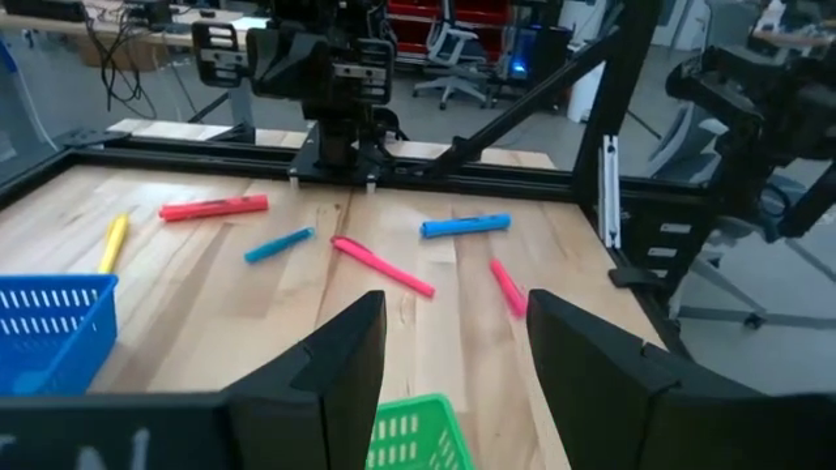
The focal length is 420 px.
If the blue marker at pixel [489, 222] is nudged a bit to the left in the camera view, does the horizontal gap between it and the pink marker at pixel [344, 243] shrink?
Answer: Yes
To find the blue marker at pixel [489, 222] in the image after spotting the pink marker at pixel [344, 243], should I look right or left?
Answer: Right
